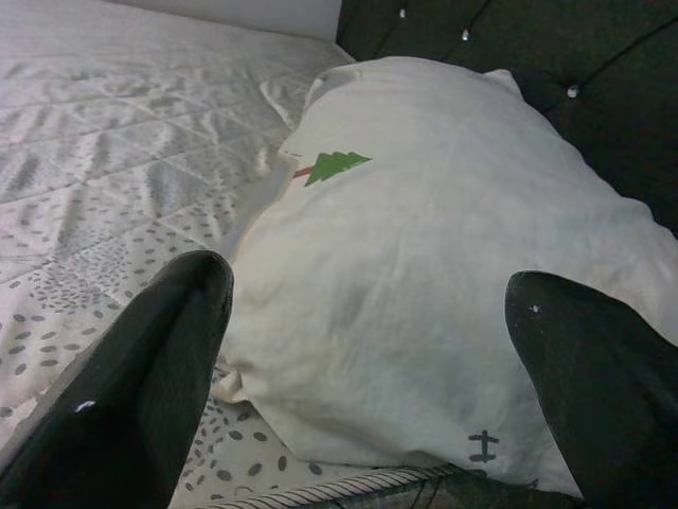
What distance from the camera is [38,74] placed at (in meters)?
0.623

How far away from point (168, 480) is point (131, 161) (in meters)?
0.483

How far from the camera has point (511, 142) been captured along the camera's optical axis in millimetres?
320

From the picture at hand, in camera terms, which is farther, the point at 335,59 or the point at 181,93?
the point at 335,59

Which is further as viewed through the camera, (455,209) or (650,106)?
(650,106)

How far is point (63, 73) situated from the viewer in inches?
25.54

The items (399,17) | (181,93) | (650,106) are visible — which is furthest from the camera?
(399,17)

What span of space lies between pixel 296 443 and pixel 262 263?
107 mm

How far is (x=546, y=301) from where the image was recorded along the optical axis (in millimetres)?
87

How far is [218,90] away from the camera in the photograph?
29.58 inches

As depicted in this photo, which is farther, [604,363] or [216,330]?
[216,330]

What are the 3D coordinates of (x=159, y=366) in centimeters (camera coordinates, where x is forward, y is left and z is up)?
(6.3, 2.7, -1.7)

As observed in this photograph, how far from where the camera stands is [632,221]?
0.275m

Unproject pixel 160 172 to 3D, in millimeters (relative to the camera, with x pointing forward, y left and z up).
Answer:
(477, 205, 89)

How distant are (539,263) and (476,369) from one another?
0.069 metres

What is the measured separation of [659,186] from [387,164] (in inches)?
14.15

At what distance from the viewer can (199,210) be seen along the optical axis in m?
0.434

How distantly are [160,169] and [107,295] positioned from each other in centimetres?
21.2

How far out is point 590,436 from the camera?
72 millimetres

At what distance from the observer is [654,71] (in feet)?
1.554

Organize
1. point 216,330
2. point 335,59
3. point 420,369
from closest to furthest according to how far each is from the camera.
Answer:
point 216,330, point 420,369, point 335,59

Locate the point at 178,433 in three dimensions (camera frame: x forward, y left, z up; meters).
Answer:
(0.071, 0.028, -0.030)

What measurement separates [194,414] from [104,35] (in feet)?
3.329
